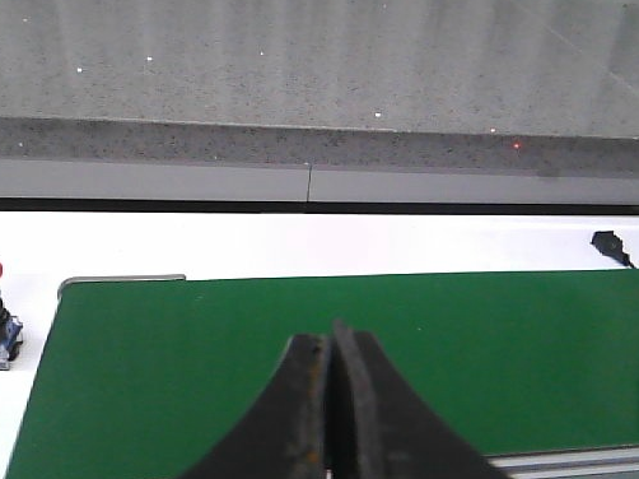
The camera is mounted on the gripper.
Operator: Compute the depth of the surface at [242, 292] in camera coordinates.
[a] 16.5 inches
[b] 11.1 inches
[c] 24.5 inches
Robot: a
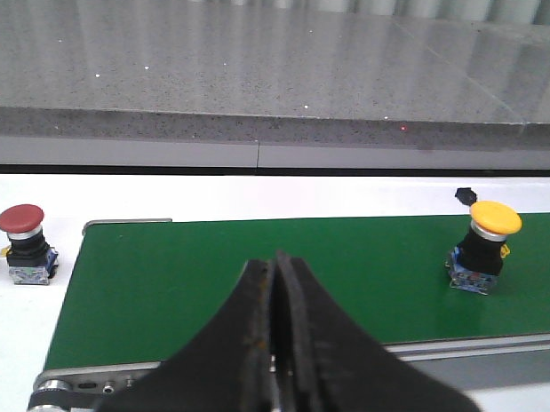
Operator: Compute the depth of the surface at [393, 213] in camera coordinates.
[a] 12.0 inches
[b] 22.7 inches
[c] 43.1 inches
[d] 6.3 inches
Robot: b
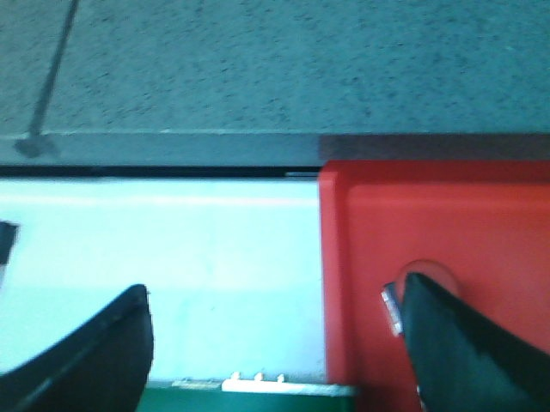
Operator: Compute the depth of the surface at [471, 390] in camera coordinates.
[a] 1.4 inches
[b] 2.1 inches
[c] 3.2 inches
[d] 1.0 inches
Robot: c
